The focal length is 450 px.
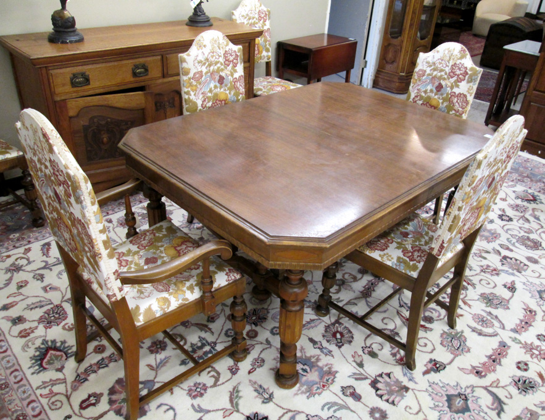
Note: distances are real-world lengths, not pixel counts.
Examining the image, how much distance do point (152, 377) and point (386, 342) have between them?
0.97 metres

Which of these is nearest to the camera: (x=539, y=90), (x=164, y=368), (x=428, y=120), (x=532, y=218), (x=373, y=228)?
(x=373, y=228)

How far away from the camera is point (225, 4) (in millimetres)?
3445

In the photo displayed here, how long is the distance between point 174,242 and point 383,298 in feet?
3.50

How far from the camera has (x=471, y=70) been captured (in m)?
2.26

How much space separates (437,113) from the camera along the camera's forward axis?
2.20 metres

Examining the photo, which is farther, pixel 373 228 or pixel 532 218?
pixel 532 218

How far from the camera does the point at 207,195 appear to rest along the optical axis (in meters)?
1.45

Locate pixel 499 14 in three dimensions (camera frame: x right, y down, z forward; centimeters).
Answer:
(345, -298, 680)

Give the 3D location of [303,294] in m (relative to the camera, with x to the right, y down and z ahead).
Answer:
(0.10, 0.28, 1.49)

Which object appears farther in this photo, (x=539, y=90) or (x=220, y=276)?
(x=539, y=90)

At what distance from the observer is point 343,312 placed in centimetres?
194

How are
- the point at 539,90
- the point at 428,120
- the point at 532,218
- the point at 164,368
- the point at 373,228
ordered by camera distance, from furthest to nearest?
1. the point at 539,90
2. the point at 532,218
3. the point at 428,120
4. the point at 164,368
5. the point at 373,228

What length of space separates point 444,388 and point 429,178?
82 centimetres

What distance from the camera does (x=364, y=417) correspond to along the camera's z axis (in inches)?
62.6

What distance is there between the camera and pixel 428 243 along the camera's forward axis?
179 centimetres

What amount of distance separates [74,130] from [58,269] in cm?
77

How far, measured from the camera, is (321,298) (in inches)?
78.7

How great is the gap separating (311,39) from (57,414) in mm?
3456

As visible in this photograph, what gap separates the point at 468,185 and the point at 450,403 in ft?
2.81

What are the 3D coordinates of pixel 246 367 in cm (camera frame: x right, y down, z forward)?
(-10, 62, 176)

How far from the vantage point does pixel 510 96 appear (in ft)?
13.2

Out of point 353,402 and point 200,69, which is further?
point 200,69
